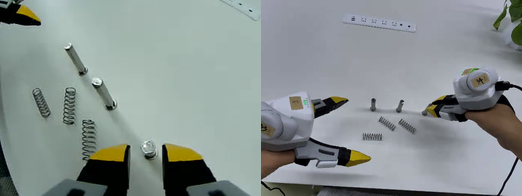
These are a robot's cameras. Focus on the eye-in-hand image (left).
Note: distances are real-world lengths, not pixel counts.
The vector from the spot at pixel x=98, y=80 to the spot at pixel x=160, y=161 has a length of 11.5 cm.
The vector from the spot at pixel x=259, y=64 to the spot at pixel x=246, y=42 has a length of 5.4 cm.
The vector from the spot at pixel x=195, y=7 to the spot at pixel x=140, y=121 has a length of 28.2 cm.
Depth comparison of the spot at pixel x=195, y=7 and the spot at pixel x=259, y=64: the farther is the spot at pixel x=195, y=7.
